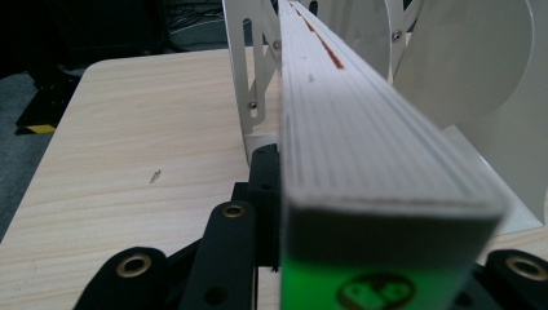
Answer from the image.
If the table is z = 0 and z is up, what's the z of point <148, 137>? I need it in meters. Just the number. 0.000
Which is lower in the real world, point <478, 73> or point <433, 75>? point <433, 75>
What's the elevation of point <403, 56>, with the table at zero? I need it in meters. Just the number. 0.074
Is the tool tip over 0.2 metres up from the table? No.
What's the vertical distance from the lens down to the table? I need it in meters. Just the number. 0.204
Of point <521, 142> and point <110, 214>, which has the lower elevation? point <110, 214>
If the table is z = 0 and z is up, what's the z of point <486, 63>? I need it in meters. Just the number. 0.115
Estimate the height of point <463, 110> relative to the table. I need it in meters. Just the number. 0.082
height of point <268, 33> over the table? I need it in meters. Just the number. 0.101
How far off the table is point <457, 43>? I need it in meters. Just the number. 0.112
